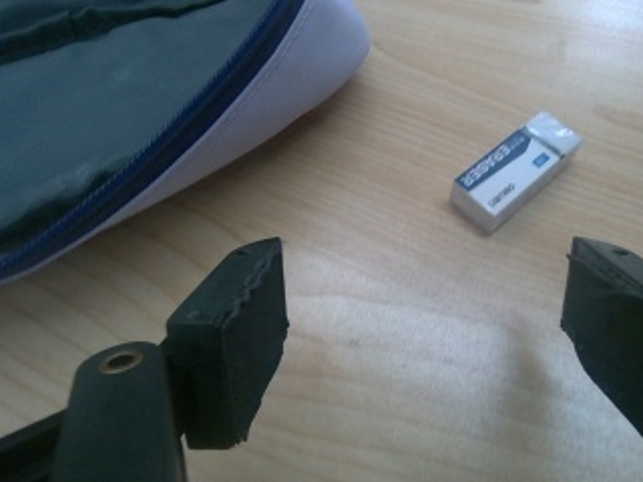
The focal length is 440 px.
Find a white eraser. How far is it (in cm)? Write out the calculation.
Pixel: (513, 171)
Edge pixels: (497, 147), (535, 191)
Size in the image = √((535 - 497)² + (191 - 147)²) = 58 px
Physical size ≈ 1.8 cm
Depth = focal length × physical size / size in the image = 440 × 1.8 / 58 = 13.7 cm
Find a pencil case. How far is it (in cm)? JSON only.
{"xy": [125, 93], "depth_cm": 15.7}
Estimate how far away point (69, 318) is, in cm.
12.8
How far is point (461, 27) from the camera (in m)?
0.181
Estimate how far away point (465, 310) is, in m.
0.125
